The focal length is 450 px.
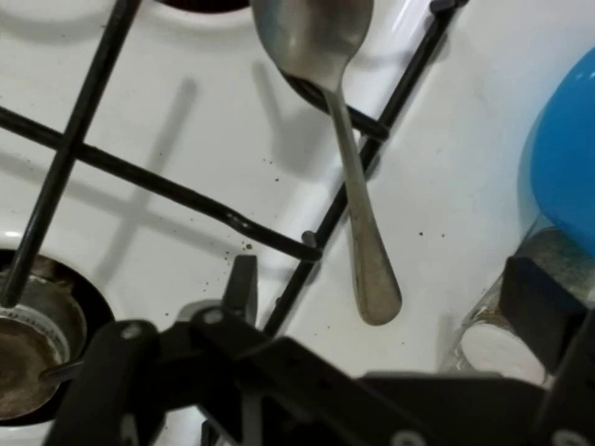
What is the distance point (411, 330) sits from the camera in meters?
0.250

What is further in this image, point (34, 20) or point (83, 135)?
point (34, 20)

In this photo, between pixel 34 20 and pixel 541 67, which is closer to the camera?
pixel 34 20

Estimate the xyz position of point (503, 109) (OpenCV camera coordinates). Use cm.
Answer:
(9.9, -5.5, 22.1)

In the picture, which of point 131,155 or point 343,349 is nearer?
point 131,155

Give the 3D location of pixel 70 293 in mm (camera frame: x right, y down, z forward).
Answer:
(-122, 38, 243)

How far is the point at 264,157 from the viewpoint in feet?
0.741

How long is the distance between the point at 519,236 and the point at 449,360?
0.081 meters

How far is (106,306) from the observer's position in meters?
0.236

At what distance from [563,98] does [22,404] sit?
0.293 metres

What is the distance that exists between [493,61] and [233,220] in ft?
0.465

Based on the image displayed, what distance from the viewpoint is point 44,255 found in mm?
218

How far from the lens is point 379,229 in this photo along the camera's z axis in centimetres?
22.7

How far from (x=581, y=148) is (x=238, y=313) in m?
0.155

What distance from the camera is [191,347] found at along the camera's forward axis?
11.1 cm

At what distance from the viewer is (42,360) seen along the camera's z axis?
0.713ft

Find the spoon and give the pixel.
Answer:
[350,154]

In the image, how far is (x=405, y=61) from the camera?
0.214 m
